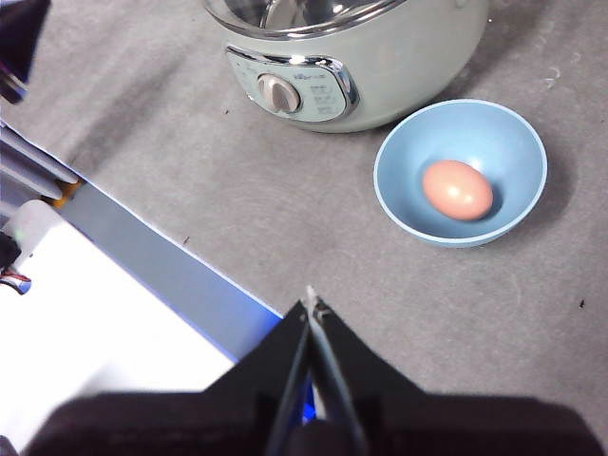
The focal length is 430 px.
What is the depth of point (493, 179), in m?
0.353
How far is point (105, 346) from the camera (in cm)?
41.9
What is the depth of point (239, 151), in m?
0.465
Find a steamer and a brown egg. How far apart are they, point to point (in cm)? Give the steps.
Steamer: at (380, 66), depth: about 33.0 cm
Brown egg: at (458, 188), depth: about 33.2 cm
Gap in the image plane: about 11.1 cm
Depth gap = 33.2 - 33.0 = 0.2 cm
Straight-line distance = sqrt(gap in the image plane^2 + depth gap^2) = sqrt(11.1^2 + 0.2^2) = 11.1 cm
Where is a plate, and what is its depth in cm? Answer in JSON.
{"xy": [408, 190], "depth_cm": 36.3}
